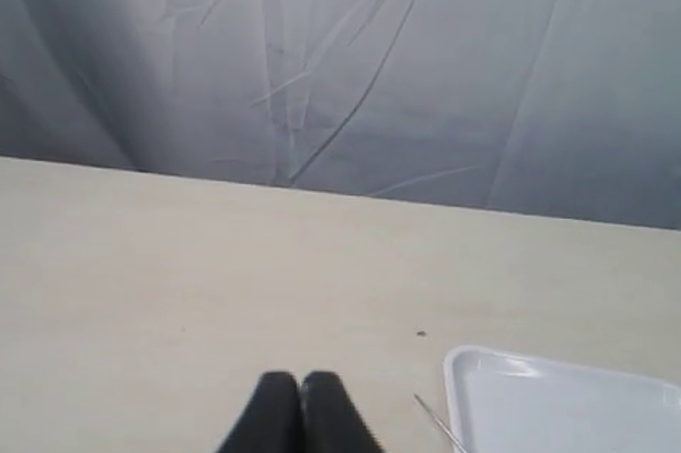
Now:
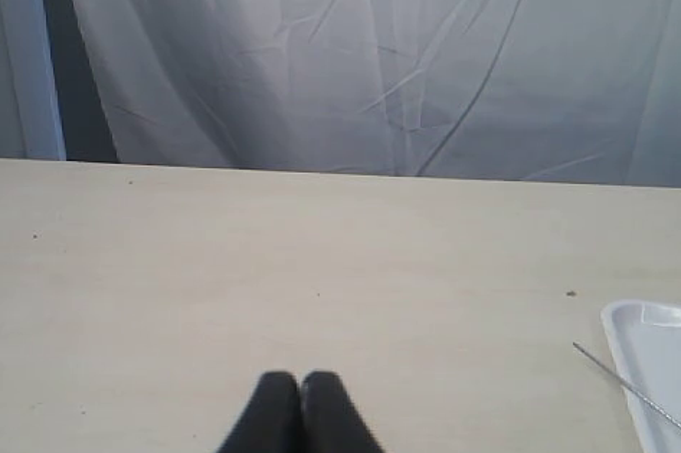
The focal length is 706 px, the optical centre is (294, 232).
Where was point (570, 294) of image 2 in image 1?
[421, 334]
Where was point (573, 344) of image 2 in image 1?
[414, 396]
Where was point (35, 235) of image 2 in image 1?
out of view
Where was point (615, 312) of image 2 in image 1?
[456, 360]
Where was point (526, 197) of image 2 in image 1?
[394, 220]
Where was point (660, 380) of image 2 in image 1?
[486, 435]
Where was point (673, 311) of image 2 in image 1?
[507, 358]
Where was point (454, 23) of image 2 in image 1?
[343, 31]
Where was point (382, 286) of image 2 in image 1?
[246, 322]
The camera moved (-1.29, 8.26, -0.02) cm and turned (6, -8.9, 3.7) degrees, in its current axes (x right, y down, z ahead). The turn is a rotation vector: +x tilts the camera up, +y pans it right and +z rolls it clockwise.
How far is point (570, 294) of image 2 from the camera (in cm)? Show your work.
Match in image 1: (421, 334)
Lens distortion: small
Without the rotation = (421, 334) rotated by (-6, 8.9, -3.7) degrees = (552, 404)
Parallax in y = 404 - 294 = 110 px
Pixels from centre = 404 - 232 = 172 px
Depth = (focal length * move down - pixels from centre * move ahead) / parallax = (706 * 8.26 - 172 * (-0.02)) / 110 = (5831.56 - (-3.44)) / 110 = 5835 / 110 = 53.0 cm
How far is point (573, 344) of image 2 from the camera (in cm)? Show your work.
Match in image 1: (414, 396)
Lens distortion: small
Without the rotation = (414, 396) rotated by (-6, 8.9, -3.7) degrees = (550, 472)
Parallax in y = 472 - 344 = 128 px
Pixels from centre = 472 - 232 = 240 px
Depth = (focal length * move down - pixels from centre * move ahead) / parallax = (706 * 8.26 - 240 * (-0.02)) / 128 = (5831.56 - (-4.8)) / 128 = 5836.36 / 128 = 45.6 cm
